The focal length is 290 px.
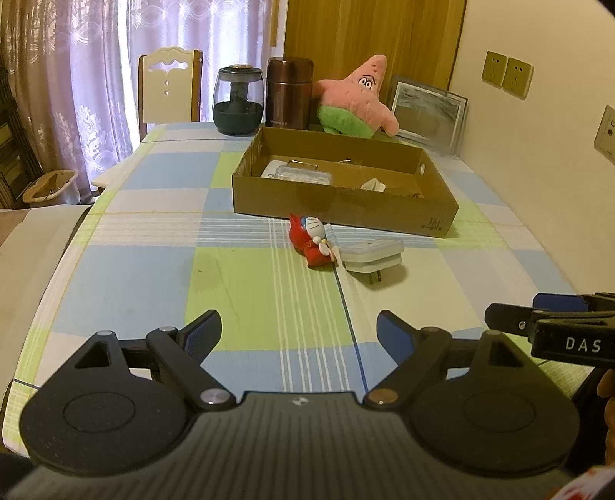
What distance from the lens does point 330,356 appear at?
0.863 ft

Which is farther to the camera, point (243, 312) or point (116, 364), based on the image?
point (243, 312)

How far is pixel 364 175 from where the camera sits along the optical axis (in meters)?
0.54

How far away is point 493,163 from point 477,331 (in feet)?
1.62

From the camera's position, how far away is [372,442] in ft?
0.15

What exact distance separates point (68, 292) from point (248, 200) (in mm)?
281

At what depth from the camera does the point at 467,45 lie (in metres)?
0.56

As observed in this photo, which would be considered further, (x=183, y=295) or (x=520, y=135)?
(x=520, y=135)

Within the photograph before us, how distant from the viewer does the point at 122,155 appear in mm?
1468

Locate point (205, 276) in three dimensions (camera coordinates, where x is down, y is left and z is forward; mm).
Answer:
(38, 110, 322)

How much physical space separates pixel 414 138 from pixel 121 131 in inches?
61.63

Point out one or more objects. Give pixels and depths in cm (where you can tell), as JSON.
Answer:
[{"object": "brown canister", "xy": [288, 98], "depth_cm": 59.8}, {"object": "pink starfish plush", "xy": [355, 102], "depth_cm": 59.5}, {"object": "dark glass jar", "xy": [238, 100]}, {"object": "white plug adapter", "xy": [371, 254], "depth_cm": 30.3}, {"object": "chair", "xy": [168, 89], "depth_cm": 109.4}, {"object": "shallow cardboard box", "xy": [346, 209], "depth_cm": 39.8}]

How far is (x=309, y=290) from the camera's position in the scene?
0.33 m

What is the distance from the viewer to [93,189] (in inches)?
61.33

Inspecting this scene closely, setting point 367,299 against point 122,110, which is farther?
point 122,110

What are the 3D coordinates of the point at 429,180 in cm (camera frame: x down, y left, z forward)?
(-11.9, -24.1, 48.6)

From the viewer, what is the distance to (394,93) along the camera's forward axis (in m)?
0.68

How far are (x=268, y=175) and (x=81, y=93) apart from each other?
158.5cm
